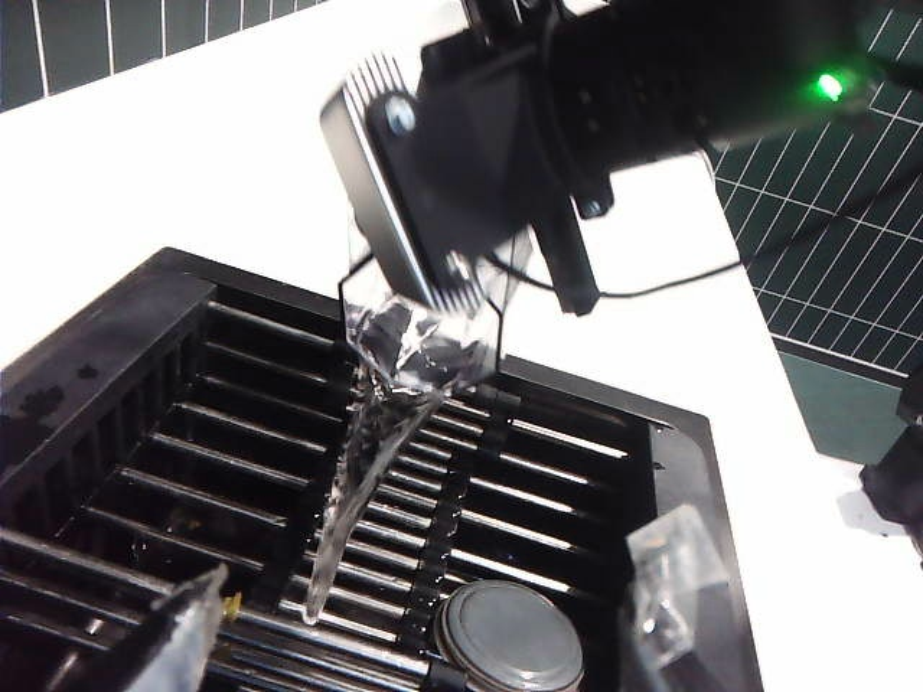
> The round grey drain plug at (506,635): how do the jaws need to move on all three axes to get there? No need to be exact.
2 cm to the right, 22 cm down, 16 cm forward
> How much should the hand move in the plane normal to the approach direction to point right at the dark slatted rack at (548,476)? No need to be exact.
6 cm to the right, 21 cm down
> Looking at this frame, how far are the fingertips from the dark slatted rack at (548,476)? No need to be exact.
~36 cm
